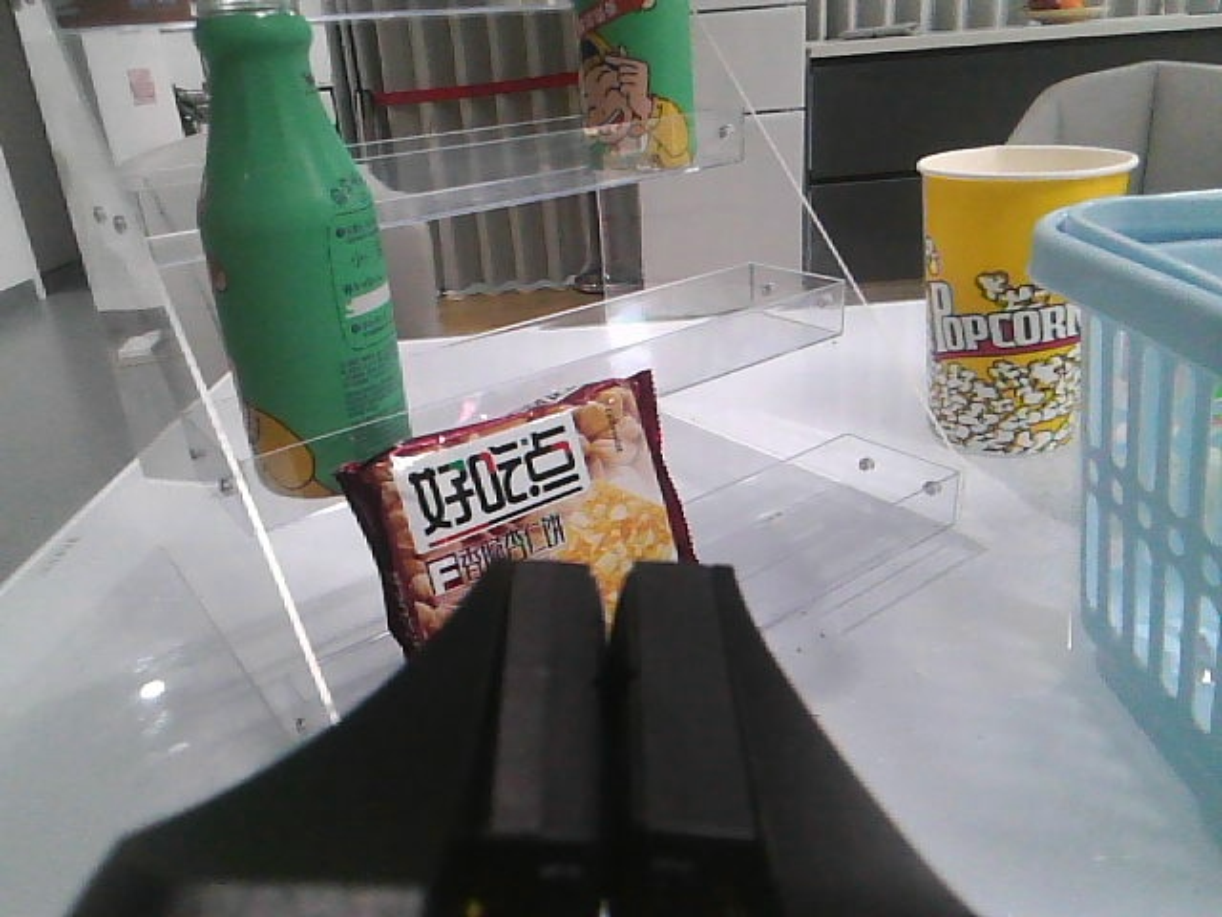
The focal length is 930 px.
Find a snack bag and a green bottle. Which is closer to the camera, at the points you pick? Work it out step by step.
Snack bag: pixel (562, 478), depth: about 38.0 cm
Green bottle: pixel (291, 237), depth: about 34.0 cm
Compare the depths: 34.0 < 38.0
Answer: green bottle
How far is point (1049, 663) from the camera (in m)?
0.41
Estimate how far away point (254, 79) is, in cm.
32.9
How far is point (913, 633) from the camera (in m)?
0.43
